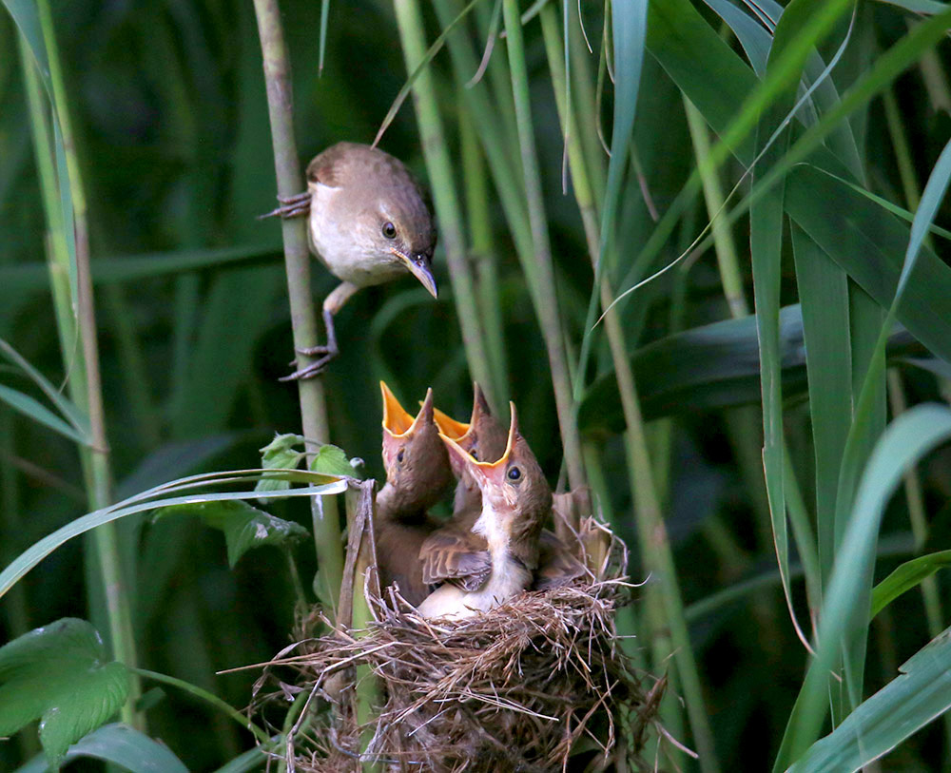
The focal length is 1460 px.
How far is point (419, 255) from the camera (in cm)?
78.8
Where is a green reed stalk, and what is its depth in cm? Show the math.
Position in the image: (637, 439)
Endpoints: (546, 6), (711, 770)
Apparent size = sqrt((711 - 546)^2 + (770 - 6)^2) = 782 px
Physical size: about 39.4 cm
Distance from the camera = focal length * physical size / apparent size = 1460 * 39.4 / 782 = 73.6 cm
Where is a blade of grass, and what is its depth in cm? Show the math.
Position in the image: (824, 375)
Endpoints: (798, 226), (826, 580)
Apparent size = sqrt((826 - 798)^2 + (580 - 226)^2) = 355 px
Physical size: about 14.6 cm
Distance from the camera = focal length * physical size / apparent size = 1460 * 14.6 / 355 = 60.0 cm
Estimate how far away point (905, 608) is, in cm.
108.9
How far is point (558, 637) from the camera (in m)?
0.720
